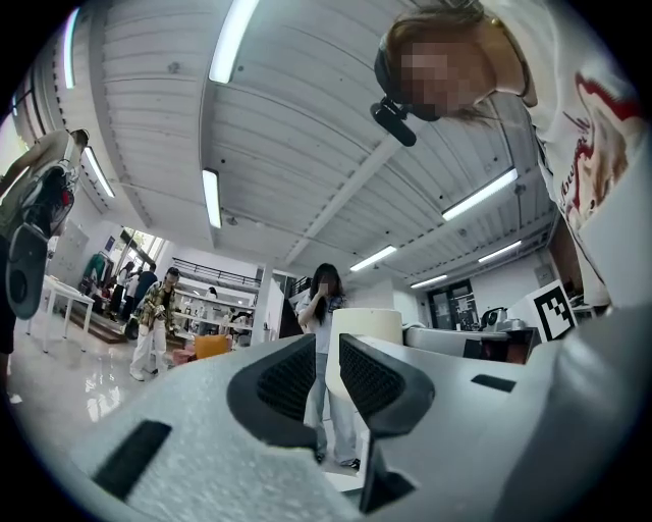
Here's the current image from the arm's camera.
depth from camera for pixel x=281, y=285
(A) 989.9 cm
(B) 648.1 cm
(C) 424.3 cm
B

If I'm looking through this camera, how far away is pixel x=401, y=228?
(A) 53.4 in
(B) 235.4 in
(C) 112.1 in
C

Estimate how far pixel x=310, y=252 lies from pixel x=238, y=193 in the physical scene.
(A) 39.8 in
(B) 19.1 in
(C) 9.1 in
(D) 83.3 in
D

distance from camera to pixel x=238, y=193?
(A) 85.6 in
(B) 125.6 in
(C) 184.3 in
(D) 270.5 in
A

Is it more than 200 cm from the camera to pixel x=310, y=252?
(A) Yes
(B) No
A

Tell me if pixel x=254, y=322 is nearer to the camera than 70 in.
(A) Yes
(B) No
B

